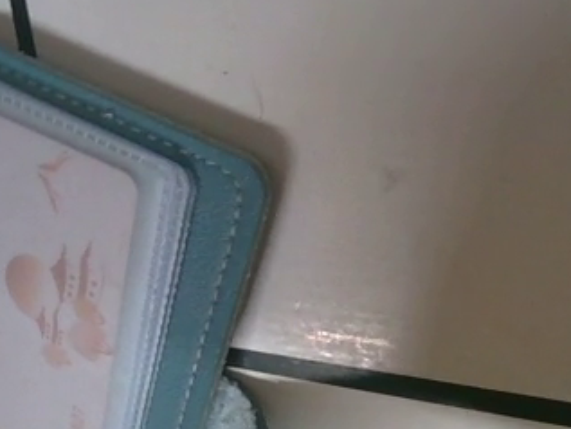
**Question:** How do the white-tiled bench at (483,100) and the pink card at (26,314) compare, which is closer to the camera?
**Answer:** the white-tiled bench

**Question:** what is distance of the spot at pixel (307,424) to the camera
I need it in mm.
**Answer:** 118 millimetres

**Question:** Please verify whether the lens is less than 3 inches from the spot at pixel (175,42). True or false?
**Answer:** false

